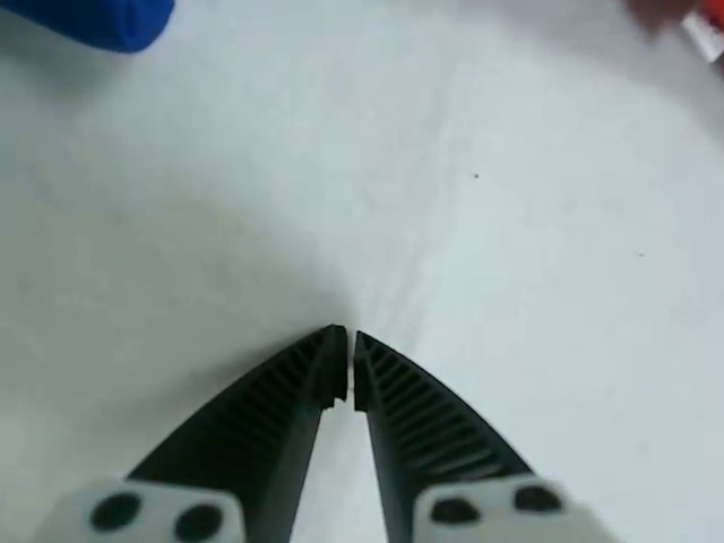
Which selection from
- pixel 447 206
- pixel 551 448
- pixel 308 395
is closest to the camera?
pixel 308 395

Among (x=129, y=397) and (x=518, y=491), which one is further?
(x=129, y=397)

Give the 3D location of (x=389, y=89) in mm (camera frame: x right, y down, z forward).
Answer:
(4, -40, 114)

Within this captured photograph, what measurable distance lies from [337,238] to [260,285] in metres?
0.020

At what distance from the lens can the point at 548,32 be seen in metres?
0.122

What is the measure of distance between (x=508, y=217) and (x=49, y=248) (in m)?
0.101

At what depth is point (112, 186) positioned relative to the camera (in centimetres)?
10.1

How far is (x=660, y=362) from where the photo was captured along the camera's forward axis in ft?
0.490

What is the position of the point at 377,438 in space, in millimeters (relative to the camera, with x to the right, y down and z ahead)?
(1, 33, 101)

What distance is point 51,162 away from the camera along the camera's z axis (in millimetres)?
98

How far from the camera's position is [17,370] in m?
0.102

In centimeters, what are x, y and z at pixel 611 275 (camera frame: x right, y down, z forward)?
(6.5, 0.1, 13.9)

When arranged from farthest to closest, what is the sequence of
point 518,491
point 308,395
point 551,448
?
1. point 551,448
2. point 308,395
3. point 518,491

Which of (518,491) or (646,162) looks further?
(646,162)

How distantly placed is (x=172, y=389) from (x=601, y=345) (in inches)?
4.39

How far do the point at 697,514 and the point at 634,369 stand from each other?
62mm

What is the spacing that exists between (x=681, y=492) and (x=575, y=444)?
4.8cm

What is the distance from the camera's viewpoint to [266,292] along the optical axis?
0.373 ft

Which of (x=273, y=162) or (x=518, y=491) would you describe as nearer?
(x=518, y=491)

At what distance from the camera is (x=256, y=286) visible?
11.3 centimetres

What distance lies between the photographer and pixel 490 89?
4.73 inches

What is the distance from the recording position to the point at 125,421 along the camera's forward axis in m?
0.110

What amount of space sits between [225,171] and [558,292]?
8.9cm
